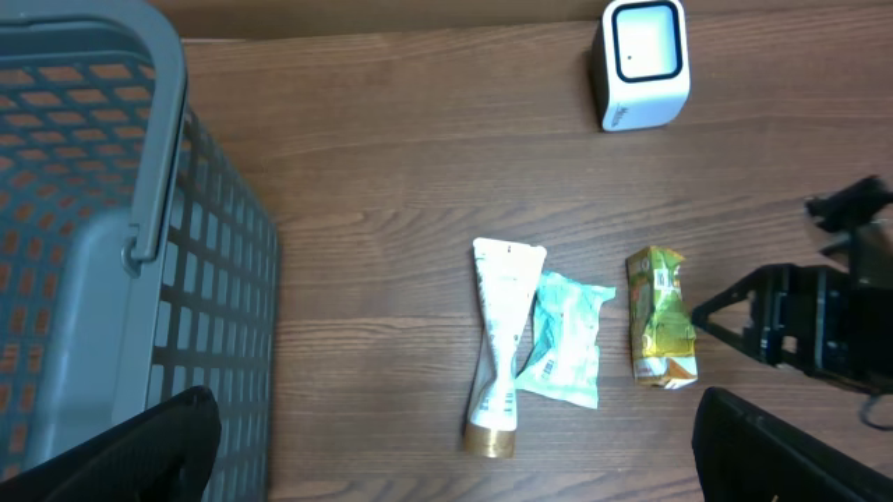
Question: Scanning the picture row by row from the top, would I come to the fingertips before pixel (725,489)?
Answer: yes

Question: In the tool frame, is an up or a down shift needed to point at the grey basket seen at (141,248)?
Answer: down

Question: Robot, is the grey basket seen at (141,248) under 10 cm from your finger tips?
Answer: no

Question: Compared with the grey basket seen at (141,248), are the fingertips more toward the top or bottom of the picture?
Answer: bottom

